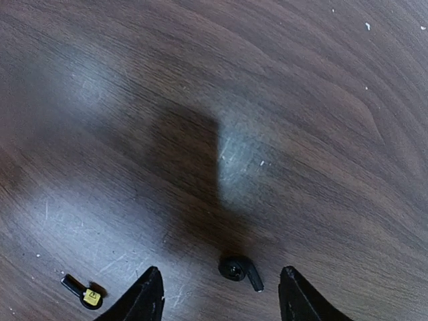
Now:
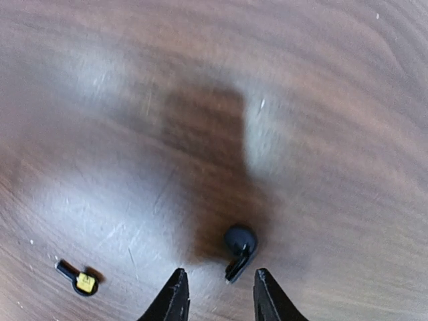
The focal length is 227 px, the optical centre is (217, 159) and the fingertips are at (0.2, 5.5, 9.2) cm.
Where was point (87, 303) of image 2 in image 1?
[86, 314]
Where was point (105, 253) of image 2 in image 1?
[113, 272]
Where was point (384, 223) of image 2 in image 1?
[353, 261]
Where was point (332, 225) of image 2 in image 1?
[307, 260]
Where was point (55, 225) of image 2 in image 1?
[66, 244]
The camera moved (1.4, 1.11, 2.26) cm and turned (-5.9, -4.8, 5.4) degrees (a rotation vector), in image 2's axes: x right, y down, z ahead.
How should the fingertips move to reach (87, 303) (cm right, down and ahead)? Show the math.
Match in image 1: (86, 314)
Lens distortion: large, but it mostly cancels out here
Without the rotation = (86, 314) rotated by (5.9, 4.8, -5.4) degrees = (130, 286)
Parallax in x = 130 - 87 = 43 px
Pixels from centre = 130 - 217 = -87 px
Depth = (focal length × move right - pixels from centre × move ahead) / parallax = (227 × 1.4 - (-87) × 2.26) / 43 = (317.8 - (-196.62)) / 43 = 514.42 / 43 = 12.0 cm
Right of the camera ≈ -9.2 cm
Down from the camera ≈ 10.2 cm
From the fingertips = (right, down, depth) - fingertips = (-9.2, 10.2, 12.0) - (0.2, 5.5, 9.2) = (-9.4, 4.7, 2.8) cm
Between the fingers? no
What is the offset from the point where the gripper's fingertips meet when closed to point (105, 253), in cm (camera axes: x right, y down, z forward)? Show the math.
Match in image 1: (113, 272)
Lens distortion: large, but it mostly cancels out here
Without the rotation = (113, 272) rotated by (5.9, 4.8, -5.4) degrees = (148, 249)
Parallax in x = 148 - 105 = 43 px
Pixels from centre = 148 - 217 = -69 px
Depth = (focal length × move right - pixels from centre × move ahead) / parallax = (227 × 1.4 - (-69) × 2.26) / 43 = (317.8 - (-155.94)) / 43 = 473.74 / 43 = 11.0 cm
Right of the camera ≈ -6.3 cm
Down from the camera ≈ 5.3 cm
From the fingertips = (right, down, depth) - fingertips = (-6.3, 5.3, 11.0) - (0.2, 5.5, 9.2) = (-6.5, -0.2, 1.8) cm
Between the fingers? no
